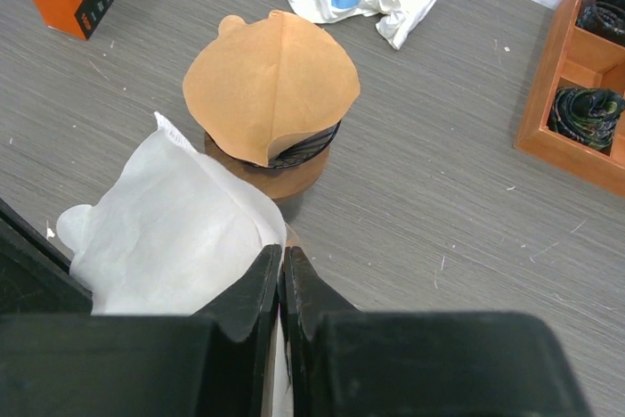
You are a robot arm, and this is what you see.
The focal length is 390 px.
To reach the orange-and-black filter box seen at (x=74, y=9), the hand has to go left.
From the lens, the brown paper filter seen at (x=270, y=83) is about 23.1 cm away.
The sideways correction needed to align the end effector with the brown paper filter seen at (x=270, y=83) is 0.7 cm to the left.
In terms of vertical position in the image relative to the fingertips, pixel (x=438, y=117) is further up.
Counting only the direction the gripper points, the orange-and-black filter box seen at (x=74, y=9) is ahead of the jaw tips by 37.1 cm.
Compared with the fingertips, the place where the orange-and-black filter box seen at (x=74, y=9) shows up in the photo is higher.
